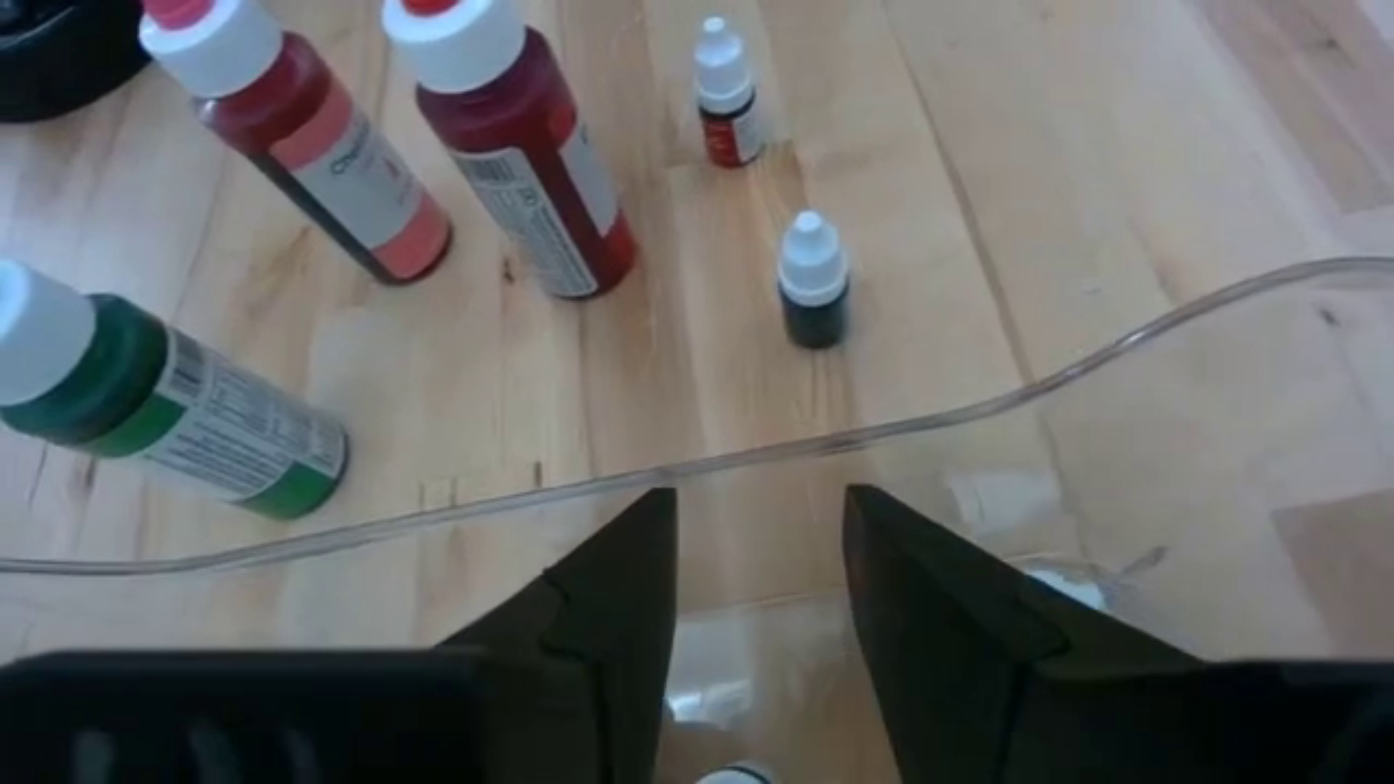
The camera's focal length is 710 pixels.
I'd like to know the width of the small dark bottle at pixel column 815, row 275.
Width-wise, the small dark bottle at pixel column 815, row 275 comes in at 18 millimetres.
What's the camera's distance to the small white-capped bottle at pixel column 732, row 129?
The distance from the camera to the small white-capped bottle at pixel column 732, row 129 comes out to 226 millimetres.
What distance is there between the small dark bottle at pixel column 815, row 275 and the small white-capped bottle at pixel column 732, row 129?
The 3D distance between the small dark bottle at pixel column 815, row 275 and the small white-capped bottle at pixel column 732, row 129 comes to 77 millimetres.
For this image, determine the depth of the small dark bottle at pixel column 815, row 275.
In camera coordinates, the small dark bottle at pixel column 815, row 275 has a depth of 176 millimetres.
